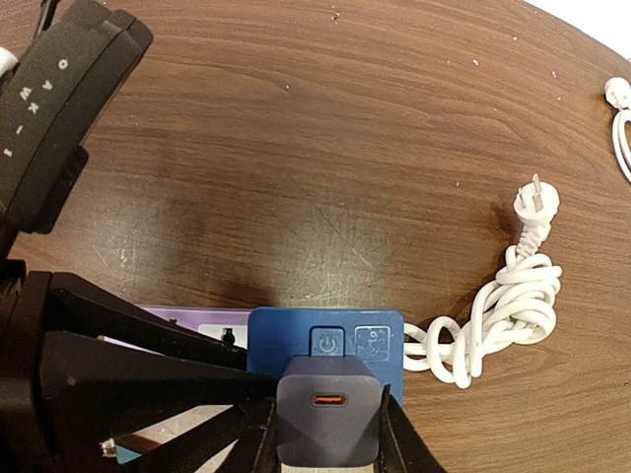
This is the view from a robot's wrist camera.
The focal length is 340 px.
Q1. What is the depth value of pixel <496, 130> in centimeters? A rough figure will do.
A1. 25 cm

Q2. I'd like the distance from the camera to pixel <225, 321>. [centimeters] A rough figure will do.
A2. 18 cm

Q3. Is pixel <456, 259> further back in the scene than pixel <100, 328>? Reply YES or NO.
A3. YES

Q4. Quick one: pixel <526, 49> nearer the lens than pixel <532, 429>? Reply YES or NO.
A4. NO

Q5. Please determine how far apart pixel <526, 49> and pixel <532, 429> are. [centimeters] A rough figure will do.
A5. 38 cm

